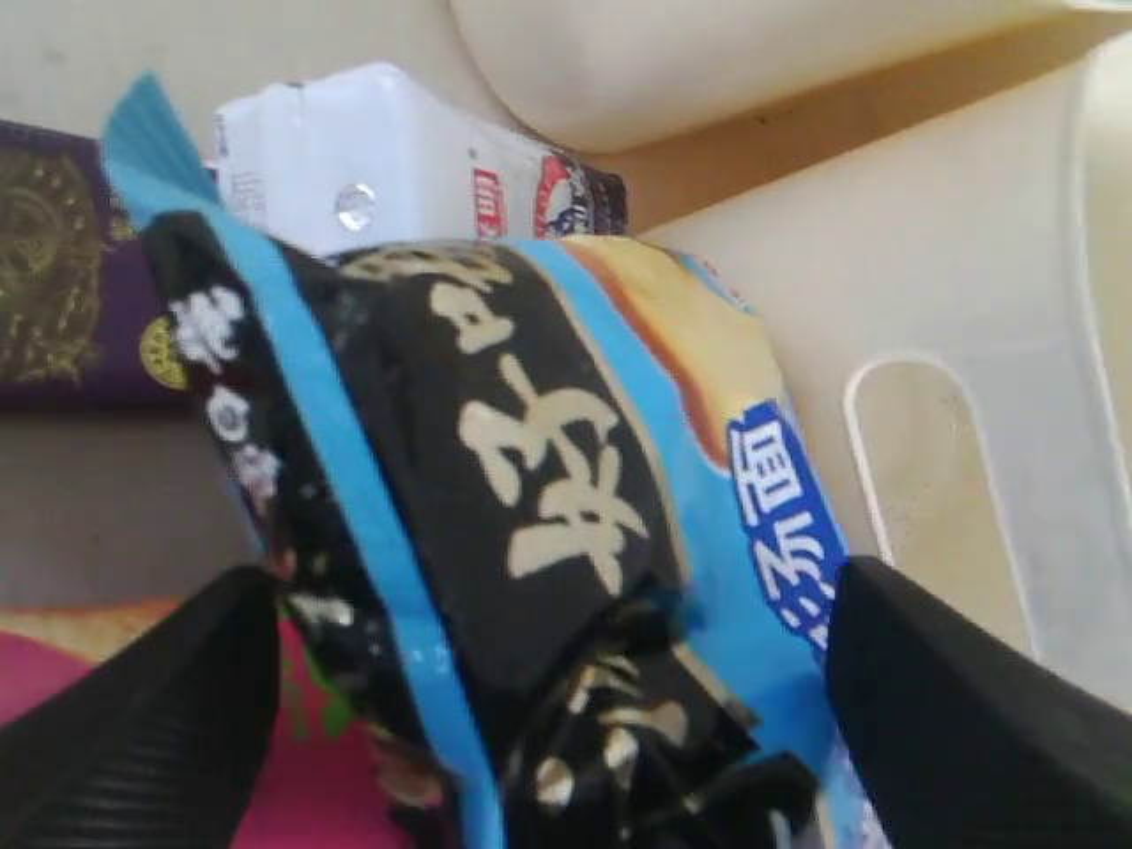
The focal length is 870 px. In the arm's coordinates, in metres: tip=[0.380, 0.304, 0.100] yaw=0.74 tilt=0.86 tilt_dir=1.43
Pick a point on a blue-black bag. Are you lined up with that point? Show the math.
Blue-black bag: pixel (531, 496)
Where the gripper would land if lowered straight down: (559, 621)
Offset right in the picture ≈ -0.023 m
Offset up in the picture ≈ 0.016 m
Picture right, in the arm's axes = (cos(yaw), sin(yaw)) = (cos(0.74), sin(0.74)) = (0.738, 0.674)
Picture up, in the arm's axes = (-sin(yaw), cos(yaw)) = (-0.674, 0.738)
Move = offset right × picture right + offset up × picture up = -0.023 × (0.738, 0.674) + 0.016 × (-0.674, 0.738) = (-0.028, -0.004) m
Goal = tip + move = (0.380, 0.304) + (-0.028, -0.004) = (0.352, 0.300) m
Distance to move = √((-0.028)² + (-0.004)²) = 0.028 m
Lined up (within 0.02 m)? 0.028 ≥ 0.02, so no
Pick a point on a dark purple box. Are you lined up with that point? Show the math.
Dark purple box: pixel (53, 266)
Where the gripper would land if lowered straight down: (559, 621)
Offset right in the picture ≈ -0.049 m
Offset up in the picture ≈ 0.055 m
Picture right, in the arm's axes = (cos(yaw), sin(yaw)) = (cos(0.74), sin(0.74)) = (0.738, 0.674)
Picture up, in the arm's axes = (-sin(yaw), cos(yaw)) = (-0.674, 0.738)
Move = offset right × picture right + offset up × picture up = -0.049 × (0.738, 0.674) + 0.055 × (-0.674, 0.738) = (-0.073, 0.008) m
Goal = tip + move = (0.380, 0.304) + (-0.073, 0.008) = (0.307, 0.312) m
Distance to move = √((-0.073)² + 0.008²) = 0.073 m
Lined up (within 0.02 m)? 0.073 ≥ 0.02, so no
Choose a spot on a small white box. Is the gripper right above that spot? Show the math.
Small white box: pixel (354, 160)
Where the gripper would land if lowered straight down: (559, 621)
Offset right in the picture ≈ -0.015 m
Offset up in the picture ≈ 0.072 m
Picture right, in the arm's axes = (cos(yaw), sin(yaw)) = (cos(0.74), sin(0.74)) = (0.738, 0.674)
Picture up, in the arm's axes = (-sin(yaw), cos(yaw)) = (-0.674, 0.738)
Move = offset right × picture right + offset up × picture up = -0.015 × (0.738, 0.674) + 0.072 × (-0.674, 0.738) = (-0.060, 0.043) m
Goal = tip + move = (0.380, 0.304) + (-0.060, 0.043) = (0.320, 0.347) m
Distance to move = √((-0.060)² + 0.043²) = 0.074 m
Lined up (within 0.02 m)? 0.074 ≥ 0.02, so no
